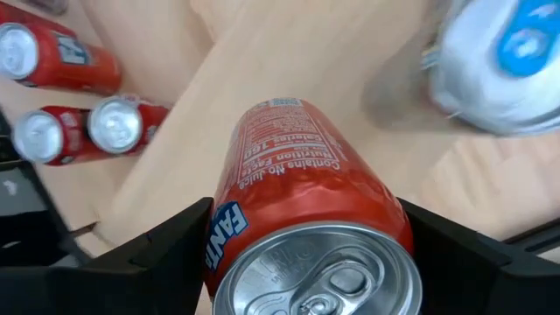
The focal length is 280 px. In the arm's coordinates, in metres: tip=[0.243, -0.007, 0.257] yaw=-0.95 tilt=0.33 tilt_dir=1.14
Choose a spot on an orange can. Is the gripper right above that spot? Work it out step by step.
Orange can: pixel (305, 218)
Spot straight below the gripper: (304, 207)
Gap right in the image ≈ 0.003 m
Gap up in the image ≈ 0.008 m (as if seen from straight overhead; perspective puts the point's pixel below the landing spot)
Image right, in the arm's axes = (cos(yaw), sin(yaw)) = (cos(-0.95), sin(-0.95)) = (0.582, -0.813)
Image up, in the arm's axes = (-sin(yaw), cos(yaw)) = (0.813, 0.582)
Move = gap right × image right + gap up × image up = 0.003 × (0.582, -0.813) + 0.008 × (0.813, 0.582) = (0.008, 0.002) m
New position = tip + move = (0.243, -0.007) + (0.008, 0.002) = (0.251, -0.005) m
Length of the move = √(0.008² + 0.002²) = 0.008 m
Lined up (within 0.02 m)? 0.008 < 0.02, so yes
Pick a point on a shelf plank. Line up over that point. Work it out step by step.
Shelf plank: pixel (289, 60)
Spot straight below the gripper: (304, 207)
Gap right in the image ≈ -0.022 m
Gap up in the image ≈ 0.087 m
Image right, in the arm's axes = (cos(yaw), sin(yaw)) = (cos(-0.95), sin(-0.95)) = (0.582, -0.813)
Image up, in the arm's axes = (-sin(yaw), cos(yaw)) = (0.813, 0.582)
Move = gap right × image right + gap up × image up = -0.022 × (0.582, -0.813) + 0.087 × (0.813, 0.582) = (0.058, 0.069) m
New position = tip + move = (0.243, -0.007) + (0.058, 0.069) = (0.301, 0.062) m
Length of the move = √(0.058² + 0.069²) = 0.090 m
Lined up before the move (within 0.02 m)? 0.090 ≥ 0.02, so no
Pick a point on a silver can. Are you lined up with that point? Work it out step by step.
Silver can: pixel (499, 71)
Spot straight below the gripper: (304, 207)
Gap right in the image ≈ 0.058 m
Gap up in the image ≈ 0.047 m
Image right, in the arm's axes = (cos(yaw), sin(yaw)) = (cos(-0.95), sin(-0.95)) = (0.582, -0.813)
Image up, in the arm's axes = (-sin(yaw), cos(yaw)) = (0.813, 0.582)
Move = gap right × image right + gap up × image up = 0.058 × (0.582, -0.813) + 0.047 × (0.813, 0.582) = (0.072, -0.020) m
New position = tip + move = (0.243, -0.007) + (0.072, -0.020) = (0.315, -0.027) m
Length of the move = √(0.072² + (-0.020)²) = 0.075 m
Lined up (within 0.02 m)? 0.075 ≥ 0.02, so no
